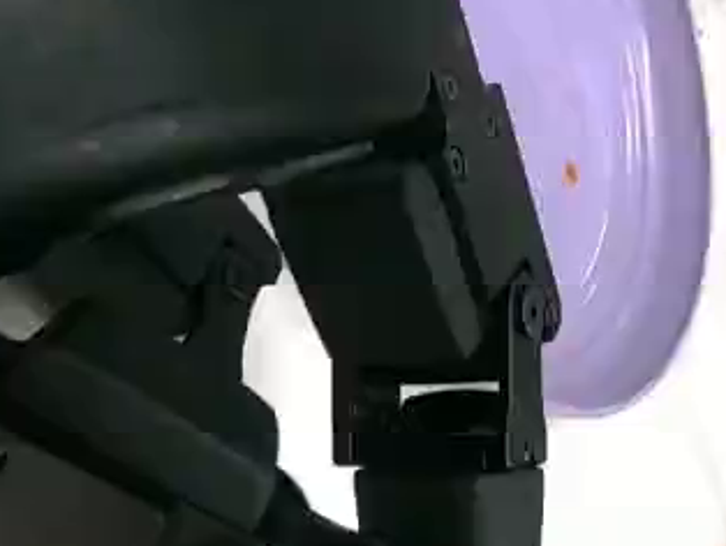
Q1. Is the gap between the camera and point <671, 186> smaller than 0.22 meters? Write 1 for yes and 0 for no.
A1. 0

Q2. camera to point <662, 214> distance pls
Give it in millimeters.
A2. ~333 millimeters

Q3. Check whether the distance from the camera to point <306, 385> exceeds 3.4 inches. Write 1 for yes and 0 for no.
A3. 1

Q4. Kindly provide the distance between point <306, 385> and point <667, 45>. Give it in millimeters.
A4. ~213 millimeters

